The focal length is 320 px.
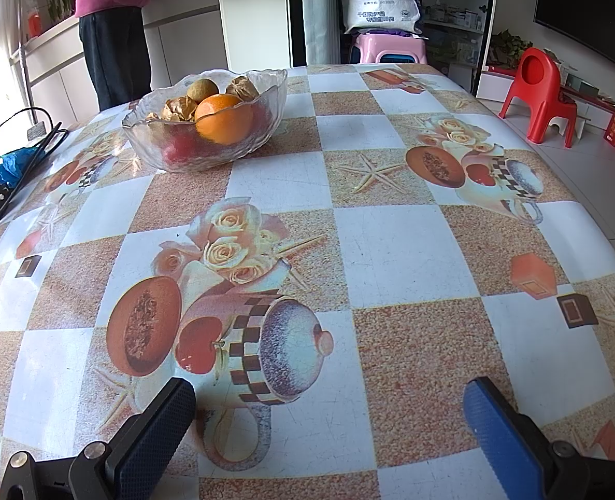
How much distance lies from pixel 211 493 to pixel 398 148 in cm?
23.3

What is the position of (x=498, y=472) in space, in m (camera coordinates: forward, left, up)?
(0.064, -0.056, -0.064)

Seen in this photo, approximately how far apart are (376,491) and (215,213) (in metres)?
0.160

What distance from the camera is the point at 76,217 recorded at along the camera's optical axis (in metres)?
0.197

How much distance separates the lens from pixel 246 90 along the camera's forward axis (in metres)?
0.234

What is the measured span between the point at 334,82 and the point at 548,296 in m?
0.308

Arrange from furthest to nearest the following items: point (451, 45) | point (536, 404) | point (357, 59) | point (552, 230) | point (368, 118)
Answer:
point (451, 45)
point (357, 59)
point (368, 118)
point (552, 230)
point (536, 404)

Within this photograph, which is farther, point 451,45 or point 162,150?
point 451,45

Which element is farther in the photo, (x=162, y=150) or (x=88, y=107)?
(x=88, y=107)

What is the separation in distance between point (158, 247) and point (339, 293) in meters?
0.103

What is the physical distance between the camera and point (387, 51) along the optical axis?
1.173m

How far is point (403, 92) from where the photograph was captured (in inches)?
11.76

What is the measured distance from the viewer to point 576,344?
0.107 metres

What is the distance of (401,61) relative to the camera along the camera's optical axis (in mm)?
1201

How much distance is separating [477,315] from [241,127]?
166 millimetres

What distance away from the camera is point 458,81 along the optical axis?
5.216 feet

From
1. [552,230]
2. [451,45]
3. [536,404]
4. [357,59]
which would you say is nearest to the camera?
[536,404]

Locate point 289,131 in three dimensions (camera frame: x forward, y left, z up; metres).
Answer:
(0.246, 0.015, 0.096)

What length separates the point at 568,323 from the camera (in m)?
0.114

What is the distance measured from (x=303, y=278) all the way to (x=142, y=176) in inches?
6.55

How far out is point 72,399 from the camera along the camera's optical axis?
0.105 meters

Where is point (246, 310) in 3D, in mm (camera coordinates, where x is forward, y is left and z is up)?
(134, 26, -26)

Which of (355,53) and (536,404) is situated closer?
(536,404)
